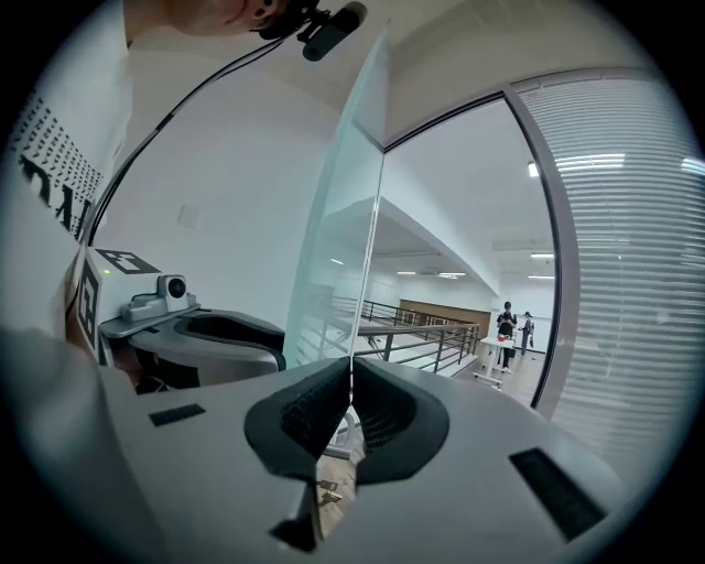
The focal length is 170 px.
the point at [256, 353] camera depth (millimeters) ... 92
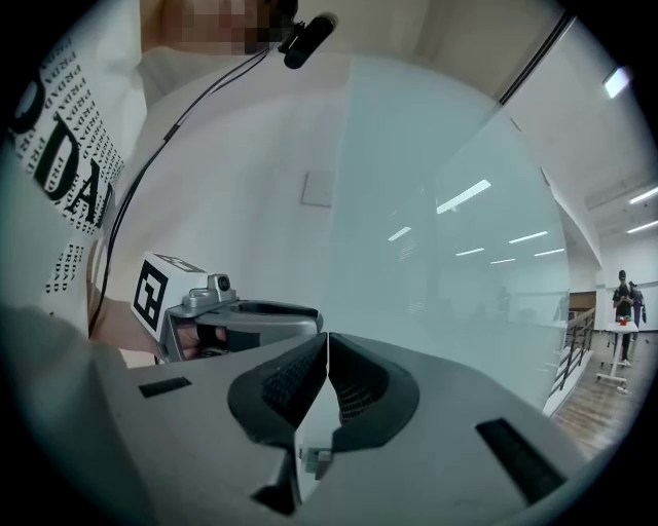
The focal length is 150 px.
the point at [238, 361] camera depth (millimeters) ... 62
